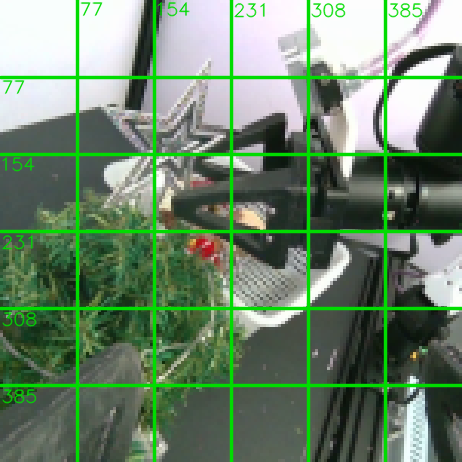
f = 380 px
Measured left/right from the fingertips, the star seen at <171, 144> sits 62 mm left.
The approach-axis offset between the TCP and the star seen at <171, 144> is 130 mm.
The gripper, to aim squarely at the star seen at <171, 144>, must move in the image up.
